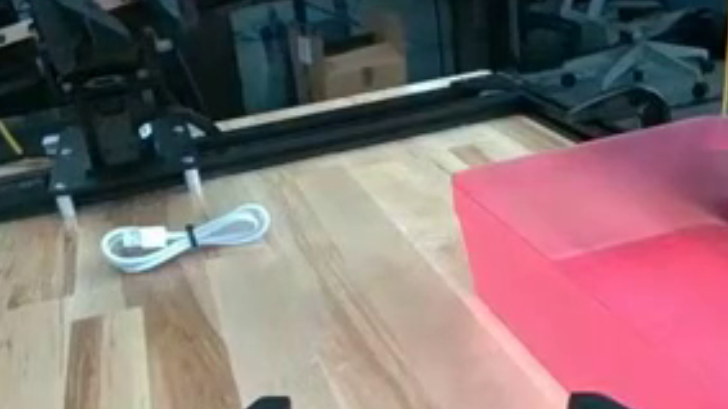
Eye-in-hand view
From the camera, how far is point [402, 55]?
3.480 m.
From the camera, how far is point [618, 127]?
0.683 m.
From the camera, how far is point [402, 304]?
0.481 m.
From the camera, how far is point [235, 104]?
1.121 m.
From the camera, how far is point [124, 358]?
0.462 m.
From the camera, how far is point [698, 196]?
0.526 m.
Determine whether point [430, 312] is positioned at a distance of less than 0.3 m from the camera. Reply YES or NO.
NO.
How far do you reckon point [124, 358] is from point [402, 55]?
3.108 m.
